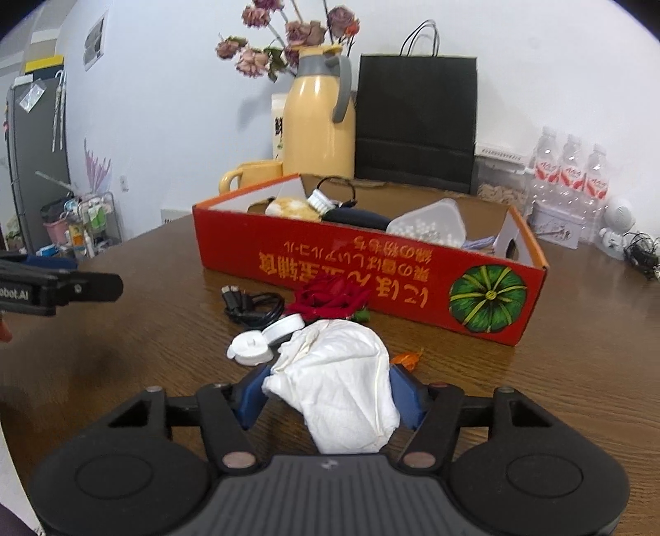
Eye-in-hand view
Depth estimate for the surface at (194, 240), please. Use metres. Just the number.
0.405
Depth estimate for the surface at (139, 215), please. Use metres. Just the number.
1.326
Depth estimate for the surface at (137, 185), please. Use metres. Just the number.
1.234
